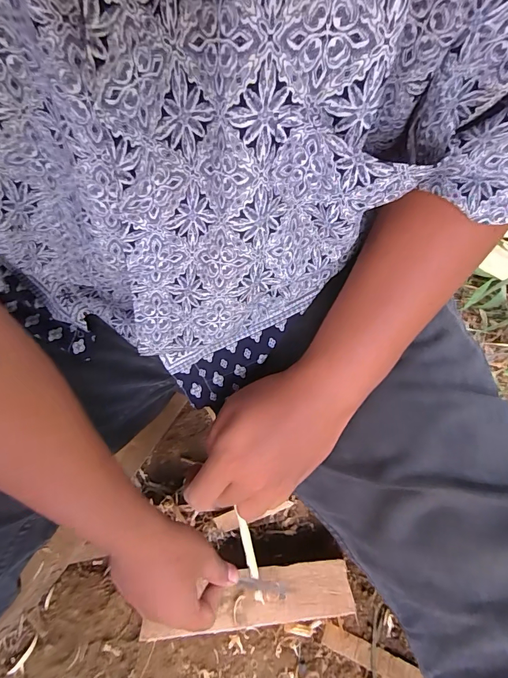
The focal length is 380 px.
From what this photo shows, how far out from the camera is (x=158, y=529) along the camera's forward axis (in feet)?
1.043

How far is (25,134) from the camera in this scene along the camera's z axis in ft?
0.637

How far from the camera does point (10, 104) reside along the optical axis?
0.590ft

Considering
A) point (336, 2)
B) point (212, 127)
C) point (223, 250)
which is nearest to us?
point (336, 2)

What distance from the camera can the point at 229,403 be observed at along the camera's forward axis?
31.7 centimetres

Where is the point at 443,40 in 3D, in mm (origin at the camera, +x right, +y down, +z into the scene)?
(80, -126, 162)

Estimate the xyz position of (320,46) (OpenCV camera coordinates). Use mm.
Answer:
(26, -116, 153)

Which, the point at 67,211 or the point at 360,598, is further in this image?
the point at 360,598

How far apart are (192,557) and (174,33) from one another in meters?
0.371

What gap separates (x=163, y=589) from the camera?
1.073 feet

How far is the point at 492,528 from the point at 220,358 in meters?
0.238

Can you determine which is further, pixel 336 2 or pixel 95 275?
pixel 95 275

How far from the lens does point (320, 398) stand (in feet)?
0.951

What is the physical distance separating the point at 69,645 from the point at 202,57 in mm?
586

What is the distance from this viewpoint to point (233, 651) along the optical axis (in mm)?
430

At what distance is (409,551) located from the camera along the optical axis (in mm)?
301

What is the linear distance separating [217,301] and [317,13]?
0.157m

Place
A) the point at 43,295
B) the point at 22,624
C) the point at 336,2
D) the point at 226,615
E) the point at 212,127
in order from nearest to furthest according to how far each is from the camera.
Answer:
the point at 336,2
the point at 212,127
the point at 43,295
the point at 226,615
the point at 22,624

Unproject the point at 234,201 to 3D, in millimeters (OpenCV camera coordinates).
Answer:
(-10, -70, 197)

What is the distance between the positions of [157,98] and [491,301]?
552 millimetres

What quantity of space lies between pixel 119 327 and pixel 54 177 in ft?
0.384

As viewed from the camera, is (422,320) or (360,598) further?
(360,598)

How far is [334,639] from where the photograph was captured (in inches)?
16.66
